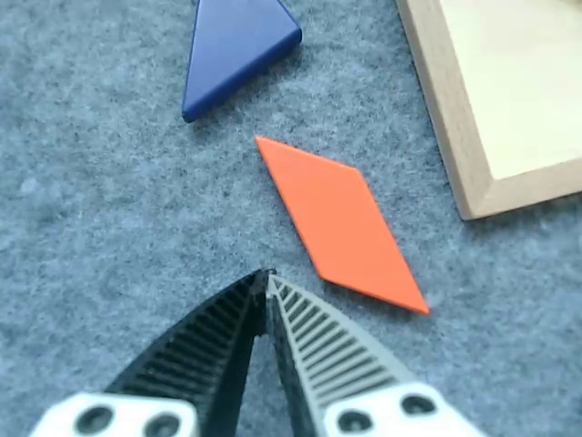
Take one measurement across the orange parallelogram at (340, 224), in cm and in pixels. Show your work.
Actual size ≈ 2.5 cm
Endpoints: (303, 243), (377, 206)
Size in the image = √((377 − 303)² + (243 − 206)²) = 83 px
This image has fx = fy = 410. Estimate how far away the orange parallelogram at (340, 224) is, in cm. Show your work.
Depth = focal length × actual size ÷ size in the image = 410 × 2.5 ÷ 83 = 12.3 cm
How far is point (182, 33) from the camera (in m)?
0.136
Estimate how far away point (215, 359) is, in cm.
9.0
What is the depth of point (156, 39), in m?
0.136
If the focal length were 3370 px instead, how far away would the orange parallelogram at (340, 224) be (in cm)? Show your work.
Depth = focal length × actual size ÷ size in the image = 3370 × 2.5 ÷ 83 = 101.5 cm
